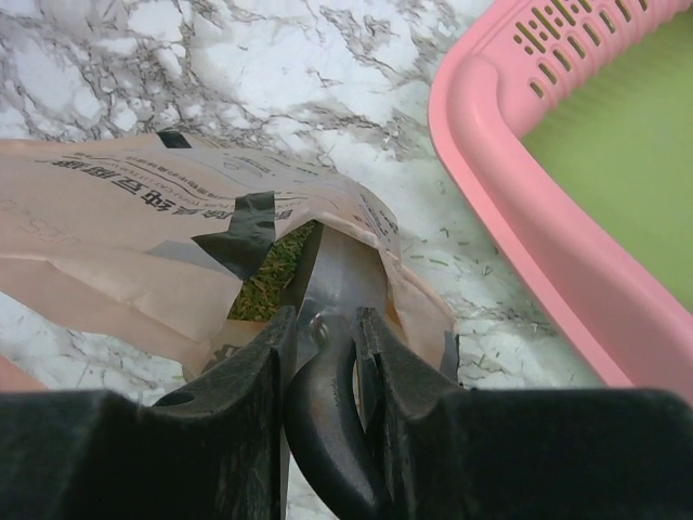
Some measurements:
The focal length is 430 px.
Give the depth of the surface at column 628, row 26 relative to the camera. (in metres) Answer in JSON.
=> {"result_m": 0.266}
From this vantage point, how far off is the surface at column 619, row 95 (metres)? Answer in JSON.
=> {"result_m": 0.339}
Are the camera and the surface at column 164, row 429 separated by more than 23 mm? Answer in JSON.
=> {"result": true}
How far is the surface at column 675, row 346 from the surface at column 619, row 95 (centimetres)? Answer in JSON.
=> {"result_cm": 22.9}
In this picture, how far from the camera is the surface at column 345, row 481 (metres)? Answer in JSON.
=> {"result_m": 0.097}
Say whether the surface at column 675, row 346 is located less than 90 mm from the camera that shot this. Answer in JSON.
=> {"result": false}
